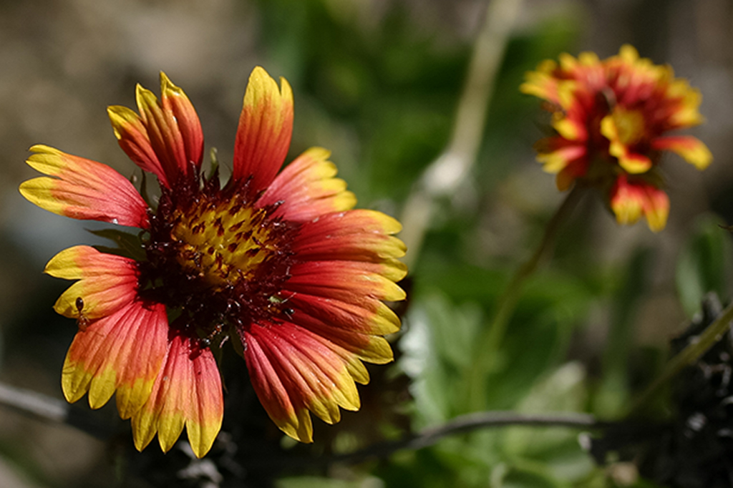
Between the curved stem of background flower near (510, 303) and the green leaf near (122, 243), the nearer to the camera turns out to be the green leaf.
The surface at (129, 199) has a depth from the camera of 0.144 metres.
Comparing the dark twig near (469, 426) with the yellow and red petal near (83, 189), the object at greater depth is the dark twig.
